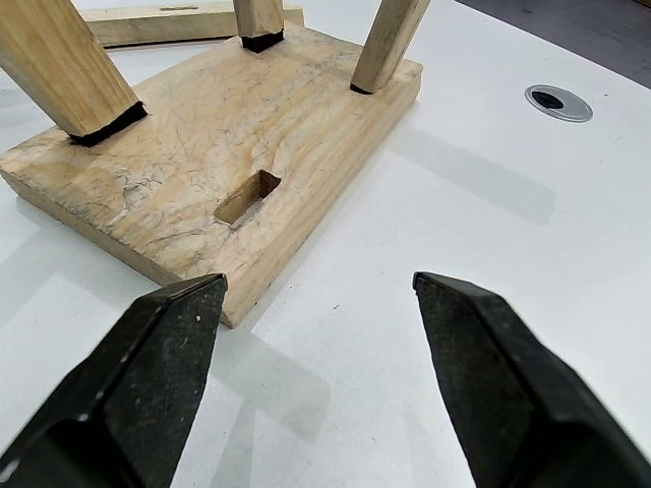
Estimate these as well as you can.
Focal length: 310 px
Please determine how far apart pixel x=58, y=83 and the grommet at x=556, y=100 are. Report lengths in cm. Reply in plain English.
Roughly 35.9 centimeters.

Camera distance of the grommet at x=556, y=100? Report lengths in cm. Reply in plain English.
Maybe 27.4 centimeters.

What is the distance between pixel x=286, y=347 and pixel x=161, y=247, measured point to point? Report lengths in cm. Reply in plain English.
Roughly 6.6 centimeters in a straight line.

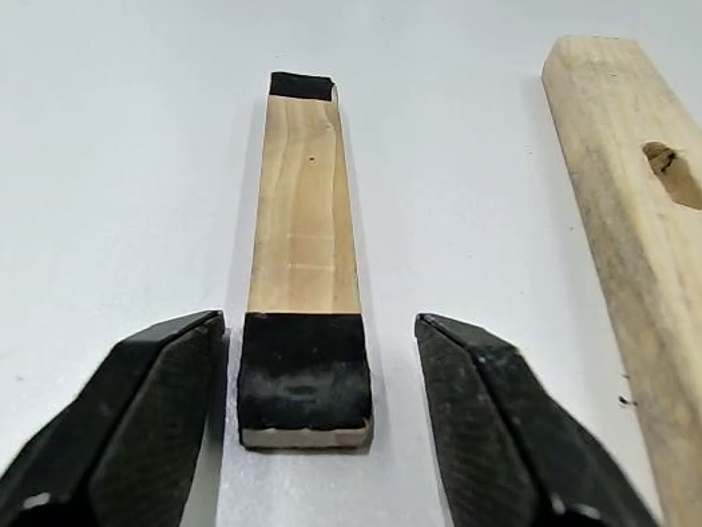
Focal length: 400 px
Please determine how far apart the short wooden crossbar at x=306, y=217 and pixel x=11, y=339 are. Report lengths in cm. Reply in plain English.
Roughly 7.9 centimeters.

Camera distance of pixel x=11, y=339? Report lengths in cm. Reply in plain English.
Maybe 9.2 centimeters.

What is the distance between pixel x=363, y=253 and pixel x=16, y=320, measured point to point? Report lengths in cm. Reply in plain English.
Roughly 9.2 centimeters in a straight line.

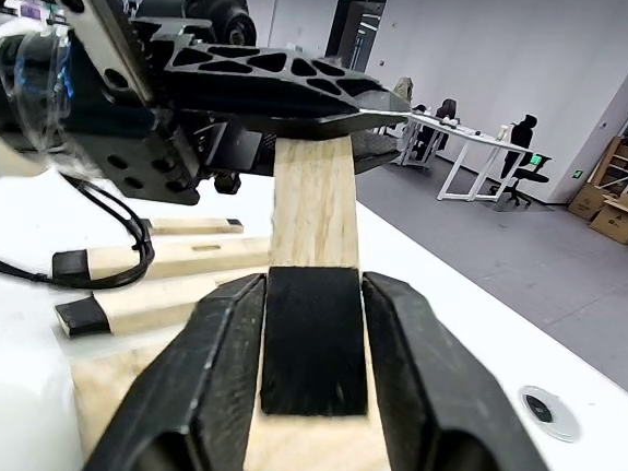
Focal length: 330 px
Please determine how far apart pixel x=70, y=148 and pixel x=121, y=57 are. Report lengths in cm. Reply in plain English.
Roughly 5.6 centimeters.

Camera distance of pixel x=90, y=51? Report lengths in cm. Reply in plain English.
Maybe 10.6 centimeters.

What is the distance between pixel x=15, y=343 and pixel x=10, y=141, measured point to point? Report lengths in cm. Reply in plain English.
Roughly 16.1 centimeters in a straight line.

